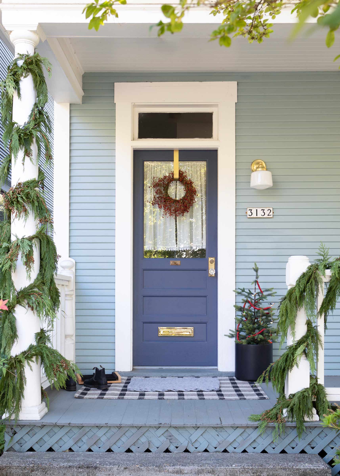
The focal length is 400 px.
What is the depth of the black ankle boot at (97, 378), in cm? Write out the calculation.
Edges: (83, 381), (107, 382)
Actual size ≈ 17.7 cm
Apparent size = √((107 - 83)² + (382 - 381)²) = 24 px
Depth = focal length × actual size / apparent size = 400 × 17.7 / 24 = 295.0 cm
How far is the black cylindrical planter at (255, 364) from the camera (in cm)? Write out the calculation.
Edges: (253, 344), (253, 381)
Actual size ≈ 28.7 cm
Apparent size = 381 - 344 = 37 px
Depth = focal length × actual size / apparent size = 400 × 28.7 / 37 = 310.3 cm
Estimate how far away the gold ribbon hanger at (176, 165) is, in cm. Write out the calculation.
Edges: (176, 149), (176, 180)
Actual size ≈ 29.1 cm
Apparent size = 180 - 149 = 31 px
Depth = focal length × actual size / apparent size = 400 × 29.1 / 31 = 375.5 cm
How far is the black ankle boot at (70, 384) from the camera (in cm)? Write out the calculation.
Edges: (69, 376), (69, 391)
Actual size ≈ 11.1 cm
Apparent size = 391 - 376 = 15 px
Depth = focal length × actual size / apparent size = 400 × 11.1 / 15 = 296.0 cm
